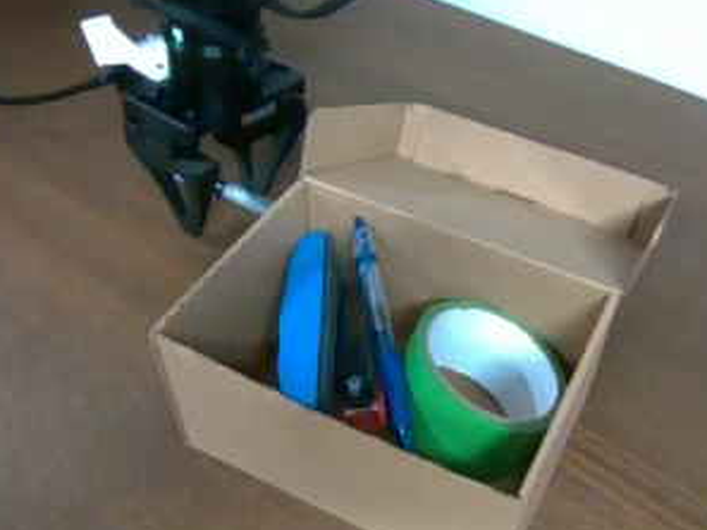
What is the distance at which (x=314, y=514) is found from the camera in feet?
1.353

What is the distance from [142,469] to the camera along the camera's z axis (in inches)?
17.17

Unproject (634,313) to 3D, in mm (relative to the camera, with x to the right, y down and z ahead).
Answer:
(190, 33, 507)

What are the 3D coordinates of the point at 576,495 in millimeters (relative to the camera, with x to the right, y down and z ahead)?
(124, 128, 413)

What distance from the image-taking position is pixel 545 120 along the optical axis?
66.6 centimetres

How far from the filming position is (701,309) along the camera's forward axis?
0.509 metres

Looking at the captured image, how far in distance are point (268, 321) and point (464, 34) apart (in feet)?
1.413

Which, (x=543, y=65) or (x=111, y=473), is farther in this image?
(x=543, y=65)

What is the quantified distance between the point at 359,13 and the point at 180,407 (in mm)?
513

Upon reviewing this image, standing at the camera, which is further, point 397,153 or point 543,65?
point 543,65

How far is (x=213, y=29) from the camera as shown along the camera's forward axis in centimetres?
45.7

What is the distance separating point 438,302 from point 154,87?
0.723 ft

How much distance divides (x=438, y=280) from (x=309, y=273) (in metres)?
0.074

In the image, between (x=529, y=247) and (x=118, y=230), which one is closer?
(x=529, y=247)

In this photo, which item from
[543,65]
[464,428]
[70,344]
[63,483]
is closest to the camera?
[464,428]

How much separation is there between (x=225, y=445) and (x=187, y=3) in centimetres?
24.6

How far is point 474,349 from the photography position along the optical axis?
43.7 centimetres

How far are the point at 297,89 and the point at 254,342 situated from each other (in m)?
0.176

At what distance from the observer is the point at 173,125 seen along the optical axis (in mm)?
479

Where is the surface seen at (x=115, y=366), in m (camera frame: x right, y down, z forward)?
(-0.145, 0.063, 0.488)

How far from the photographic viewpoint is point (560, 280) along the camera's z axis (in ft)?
1.311

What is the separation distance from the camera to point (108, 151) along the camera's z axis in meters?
0.643

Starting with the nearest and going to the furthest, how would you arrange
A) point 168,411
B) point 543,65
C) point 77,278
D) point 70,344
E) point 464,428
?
point 464,428 → point 168,411 → point 70,344 → point 77,278 → point 543,65
